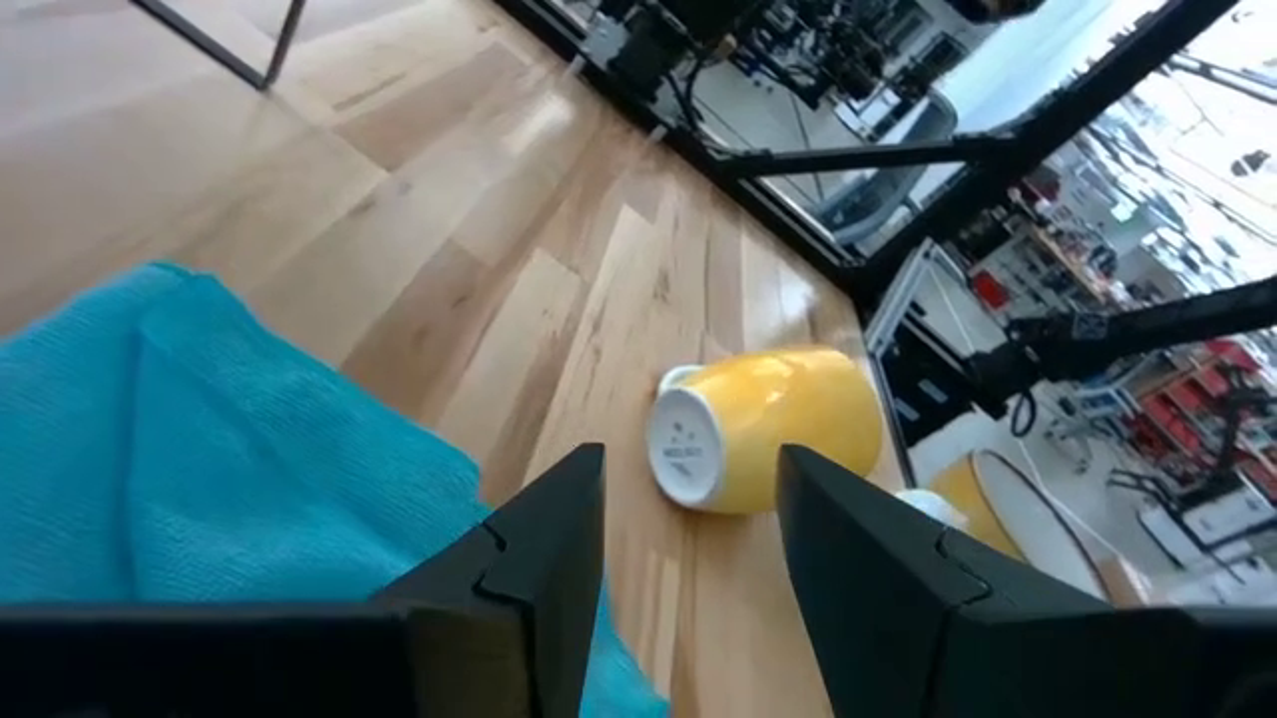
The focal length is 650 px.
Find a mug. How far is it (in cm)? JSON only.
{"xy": [747, 405], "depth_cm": 31.6}
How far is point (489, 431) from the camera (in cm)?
29.8
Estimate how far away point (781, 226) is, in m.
0.773
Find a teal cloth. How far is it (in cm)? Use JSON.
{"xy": [220, 479], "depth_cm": 19.1}
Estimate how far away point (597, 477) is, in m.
0.094
